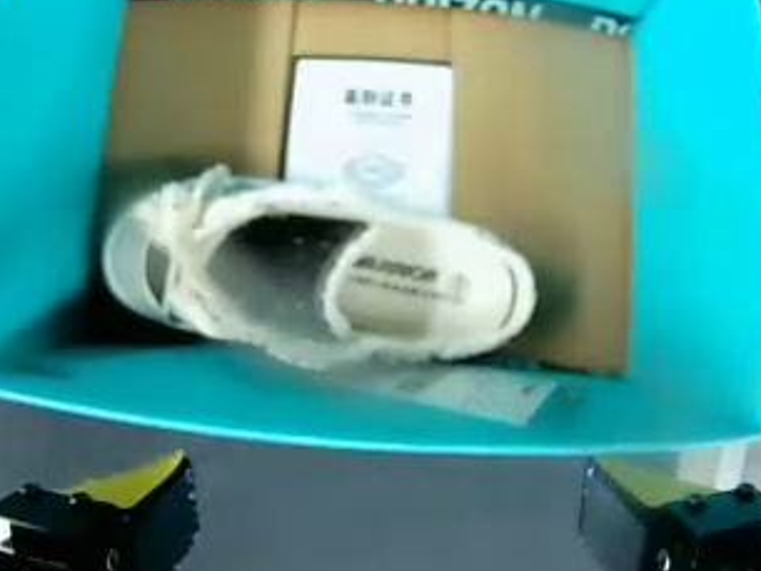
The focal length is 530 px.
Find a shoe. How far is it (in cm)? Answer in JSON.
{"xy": [288, 263], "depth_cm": 29.6}
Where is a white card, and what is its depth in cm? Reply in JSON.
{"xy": [368, 120], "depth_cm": 34.5}
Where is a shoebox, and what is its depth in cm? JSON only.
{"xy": [150, 16], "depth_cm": 33.5}
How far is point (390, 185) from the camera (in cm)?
34.6
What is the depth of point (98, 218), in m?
0.340
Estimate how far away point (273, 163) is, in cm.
34.6
